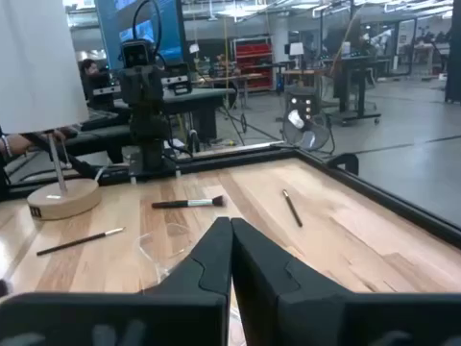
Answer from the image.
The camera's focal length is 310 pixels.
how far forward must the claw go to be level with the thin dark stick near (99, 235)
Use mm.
approx. 344 mm

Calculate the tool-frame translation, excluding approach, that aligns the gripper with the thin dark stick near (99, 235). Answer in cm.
18 cm left and 22 cm down

